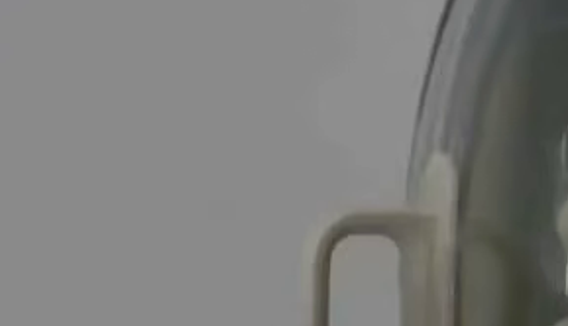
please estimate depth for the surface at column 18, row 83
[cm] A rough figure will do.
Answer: 51 centimetres
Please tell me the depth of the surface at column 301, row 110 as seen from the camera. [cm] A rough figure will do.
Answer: 52 centimetres
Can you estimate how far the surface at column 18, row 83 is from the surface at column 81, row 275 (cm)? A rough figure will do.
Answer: 16 centimetres
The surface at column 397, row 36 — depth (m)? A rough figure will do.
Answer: 0.52 metres
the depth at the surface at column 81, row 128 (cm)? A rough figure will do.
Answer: 51 centimetres
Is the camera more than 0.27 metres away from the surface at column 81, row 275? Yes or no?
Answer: yes
